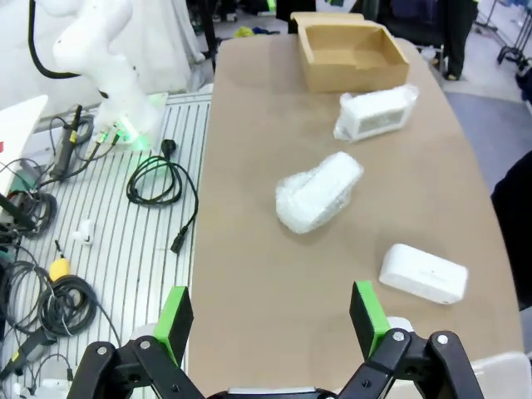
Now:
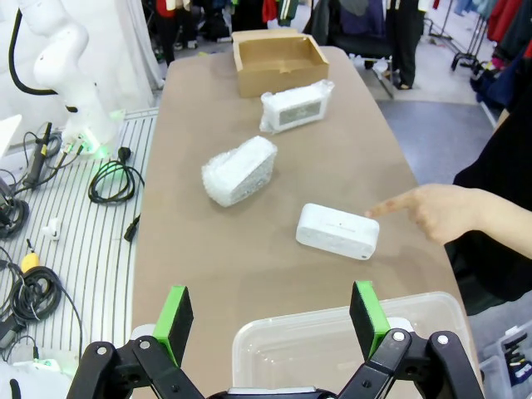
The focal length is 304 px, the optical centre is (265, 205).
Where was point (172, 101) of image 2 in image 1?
[226, 91]
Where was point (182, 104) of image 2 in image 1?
[239, 95]
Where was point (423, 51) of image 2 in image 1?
[470, 41]
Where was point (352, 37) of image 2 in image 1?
[401, 21]
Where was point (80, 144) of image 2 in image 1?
[115, 133]
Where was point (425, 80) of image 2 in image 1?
[472, 71]
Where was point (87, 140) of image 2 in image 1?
[124, 129]
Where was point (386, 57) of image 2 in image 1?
[437, 46]
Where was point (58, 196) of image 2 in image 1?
[90, 191]
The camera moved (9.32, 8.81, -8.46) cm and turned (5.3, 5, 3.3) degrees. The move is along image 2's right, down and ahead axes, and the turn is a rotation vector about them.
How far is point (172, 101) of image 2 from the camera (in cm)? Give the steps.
Match in image 1: (226, 91)
Lens distortion: too large to triangulate
Depth by eye: about 79.3 cm
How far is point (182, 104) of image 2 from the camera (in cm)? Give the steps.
Match in image 1: (239, 95)
Lens distortion: too large to triangulate
Depth by eye: about 78.4 cm
